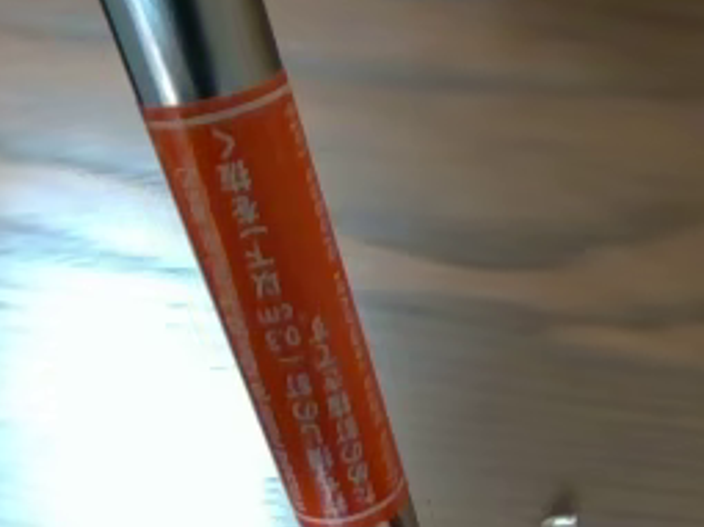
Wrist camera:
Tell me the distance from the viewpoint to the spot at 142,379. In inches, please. 8.3 inches.
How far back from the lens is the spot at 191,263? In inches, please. 7.9 inches.
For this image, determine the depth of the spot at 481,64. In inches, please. 7.2 inches.
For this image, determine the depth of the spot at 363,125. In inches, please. 7.4 inches.
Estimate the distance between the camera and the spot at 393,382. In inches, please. 8.2 inches.
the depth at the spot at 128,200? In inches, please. 7.7 inches.
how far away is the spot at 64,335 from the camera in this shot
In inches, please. 8.2 inches.
